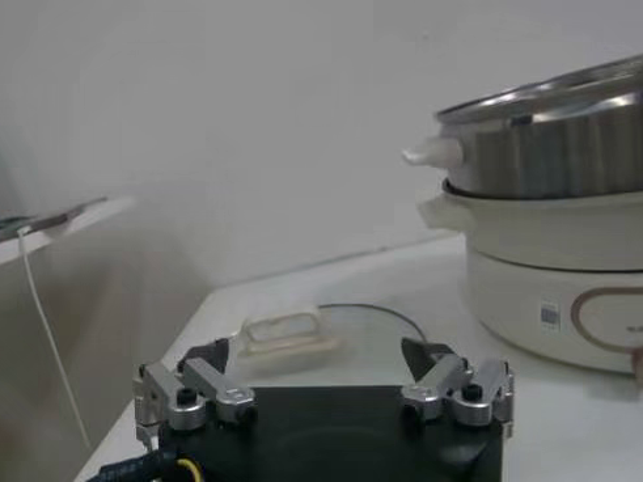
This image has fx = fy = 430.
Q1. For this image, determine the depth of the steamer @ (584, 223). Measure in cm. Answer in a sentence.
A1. From the viewpoint of this photo, the steamer @ (584, 223) is 31.0 centimeters away.

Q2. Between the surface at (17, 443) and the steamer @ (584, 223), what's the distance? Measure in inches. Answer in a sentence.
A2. The direct distance between the surface at (17, 443) and the steamer @ (584, 223) works out to 47.4 inches.

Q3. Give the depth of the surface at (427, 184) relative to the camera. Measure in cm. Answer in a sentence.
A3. The distance from the camera to the surface at (427, 184) is 74.7 centimeters.

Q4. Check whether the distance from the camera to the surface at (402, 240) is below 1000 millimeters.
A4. Yes.

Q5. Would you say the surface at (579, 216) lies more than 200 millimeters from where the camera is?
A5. Yes.

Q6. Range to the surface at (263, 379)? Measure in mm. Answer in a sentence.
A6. The z-distance from the camera to the surface at (263, 379) is 456 millimeters.

